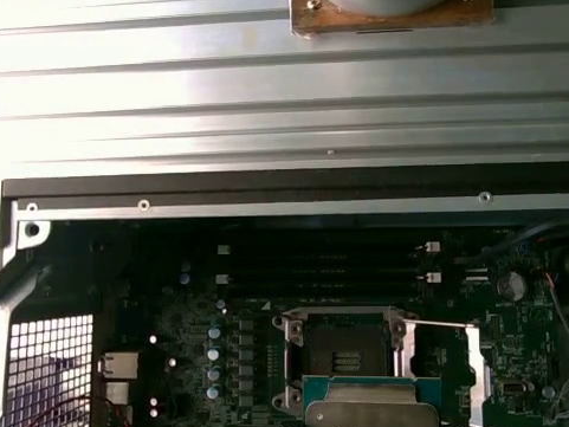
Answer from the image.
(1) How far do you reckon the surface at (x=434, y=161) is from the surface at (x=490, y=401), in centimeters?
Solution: 17.5cm
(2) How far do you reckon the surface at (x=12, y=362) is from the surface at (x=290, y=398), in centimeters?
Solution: 16.8cm
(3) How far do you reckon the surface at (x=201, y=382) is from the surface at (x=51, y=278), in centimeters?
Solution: 14.0cm
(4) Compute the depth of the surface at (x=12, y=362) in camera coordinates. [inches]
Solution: 9.4in
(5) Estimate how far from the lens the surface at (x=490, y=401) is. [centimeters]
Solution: 30.2cm
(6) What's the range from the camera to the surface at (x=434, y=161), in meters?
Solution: 0.350m
